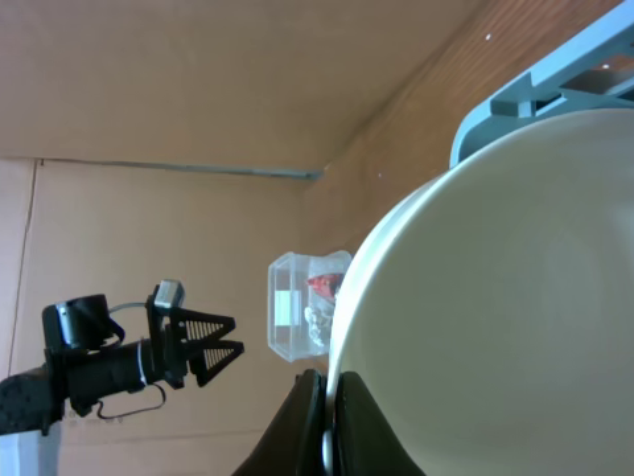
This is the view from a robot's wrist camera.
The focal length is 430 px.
**Question:** Guess how far the surface at (519, 23) is from the lens. Answer in centimetres. Answer in JSON.
**Answer:** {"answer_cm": 32.2}

**Question:** Which is nearer to the camera, would you say: the surface at (248, 39) or the surface at (221, 258)? Answer in JSON.
**Answer:** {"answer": "surface at (248, 39)"}

**Question:** Depth check: which is nearer the camera, the surface at (93, 136) or the surface at (431, 41)? Answer in JSON.
**Answer:** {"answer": "surface at (431, 41)"}

**Question:** Camera distance of the surface at (32, 64) (centimetres)? Answer in JSON.
**Answer:** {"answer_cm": 49.8}

**Question:** What is the direct line distance between the surface at (221, 258) and the surface at (431, 41) (centimetres)? Answer in JSON.
**Answer:** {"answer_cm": 79.6}

**Question:** What distance separates the surface at (131, 444) from the camera (centimetres)? Answer in JSON.
**Answer:** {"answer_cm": 105.8}

